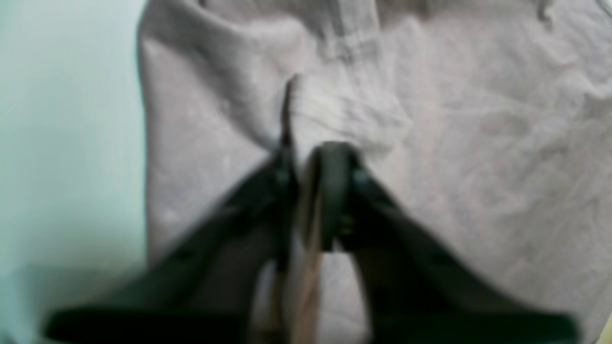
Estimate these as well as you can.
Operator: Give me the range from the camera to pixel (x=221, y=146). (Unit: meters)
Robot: 0.105 m
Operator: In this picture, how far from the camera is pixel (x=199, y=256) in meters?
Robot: 0.061 m
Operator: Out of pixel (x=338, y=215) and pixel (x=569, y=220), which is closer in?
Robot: pixel (x=338, y=215)
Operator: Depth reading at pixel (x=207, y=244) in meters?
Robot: 0.065 m
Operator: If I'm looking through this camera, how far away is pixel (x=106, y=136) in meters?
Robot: 0.088 m
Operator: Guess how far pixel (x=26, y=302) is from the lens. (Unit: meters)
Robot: 0.084 m
